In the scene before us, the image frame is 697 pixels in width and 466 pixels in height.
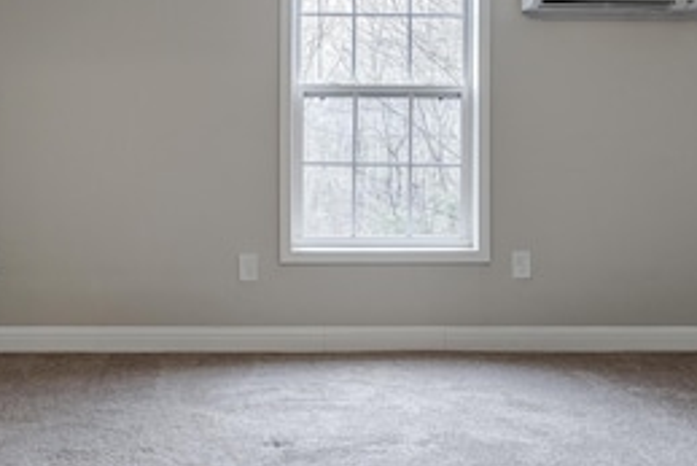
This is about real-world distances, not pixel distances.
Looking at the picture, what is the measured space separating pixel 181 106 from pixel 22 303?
1155 mm

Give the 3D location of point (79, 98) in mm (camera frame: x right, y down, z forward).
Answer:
(-1233, -617, 3766)

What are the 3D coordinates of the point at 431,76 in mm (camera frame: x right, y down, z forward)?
(391, -748, 4012)

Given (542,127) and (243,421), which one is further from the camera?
(542,127)

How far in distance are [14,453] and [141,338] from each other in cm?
115

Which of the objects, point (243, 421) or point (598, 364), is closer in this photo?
point (243, 421)

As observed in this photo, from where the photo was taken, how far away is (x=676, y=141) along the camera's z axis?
405 cm

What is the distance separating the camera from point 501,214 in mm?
4016

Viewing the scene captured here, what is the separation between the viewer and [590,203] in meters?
4.05

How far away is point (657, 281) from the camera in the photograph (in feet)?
13.5

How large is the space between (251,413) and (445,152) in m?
1.56

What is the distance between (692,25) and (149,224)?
8.78 feet

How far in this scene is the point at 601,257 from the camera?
4.09m

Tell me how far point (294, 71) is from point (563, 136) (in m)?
1.28

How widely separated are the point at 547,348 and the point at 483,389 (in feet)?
2.18

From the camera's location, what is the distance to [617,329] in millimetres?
4129

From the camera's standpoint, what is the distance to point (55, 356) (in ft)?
12.5

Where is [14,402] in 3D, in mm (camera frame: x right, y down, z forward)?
(-1270, 633, 3251)

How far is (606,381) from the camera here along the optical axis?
370 cm

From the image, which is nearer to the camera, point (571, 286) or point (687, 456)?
point (687, 456)

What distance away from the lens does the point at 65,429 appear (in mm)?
3015
